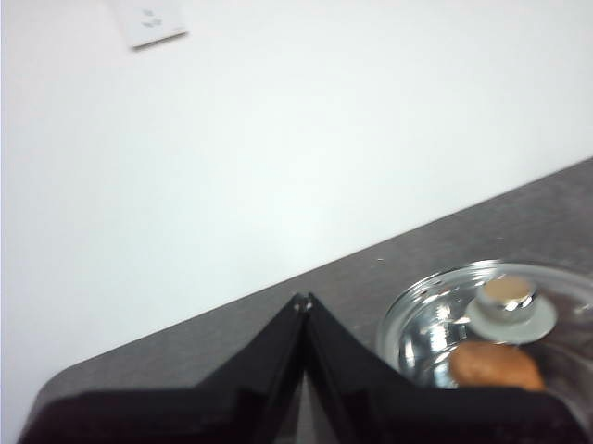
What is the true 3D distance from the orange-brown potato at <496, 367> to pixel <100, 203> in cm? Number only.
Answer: 61.1
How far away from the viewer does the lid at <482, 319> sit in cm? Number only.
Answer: 36.6
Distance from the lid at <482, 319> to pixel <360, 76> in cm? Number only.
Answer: 50.4
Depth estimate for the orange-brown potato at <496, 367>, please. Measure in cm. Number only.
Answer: 39.6
